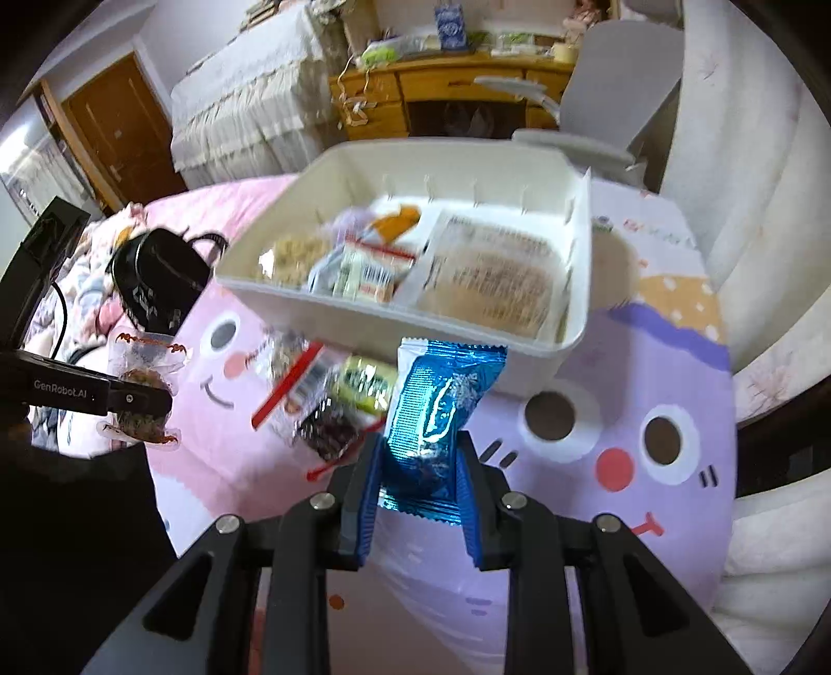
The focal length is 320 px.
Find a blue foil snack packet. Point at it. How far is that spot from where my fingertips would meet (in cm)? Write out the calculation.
Where the fingertips would meet: pixel (419, 445), depth: about 12.9 cm
Blue foil snack packet: pixel (442, 400), depth: about 11.2 cm
Forward = object depth - fingertip depth = 11.2 - 12.9 = -1.7 cm
Right of the fingertips: about 0.8 cm
Down from the fingertips: about -2.1 cm
Distance = sqrt(forward^2 + right^2 + down^2) = sqrt((-1.7)^2 + 0.8^2 + (-2.1)^2) = 2.8 cm
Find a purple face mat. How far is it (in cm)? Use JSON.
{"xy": [649, 416], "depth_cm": 19.7}
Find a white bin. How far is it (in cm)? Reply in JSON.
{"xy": [395, 314], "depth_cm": 18.0}
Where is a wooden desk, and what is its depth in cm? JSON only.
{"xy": [457, 93], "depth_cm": 86.5}
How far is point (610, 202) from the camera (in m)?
0.323
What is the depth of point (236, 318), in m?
0.336
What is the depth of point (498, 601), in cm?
15.9
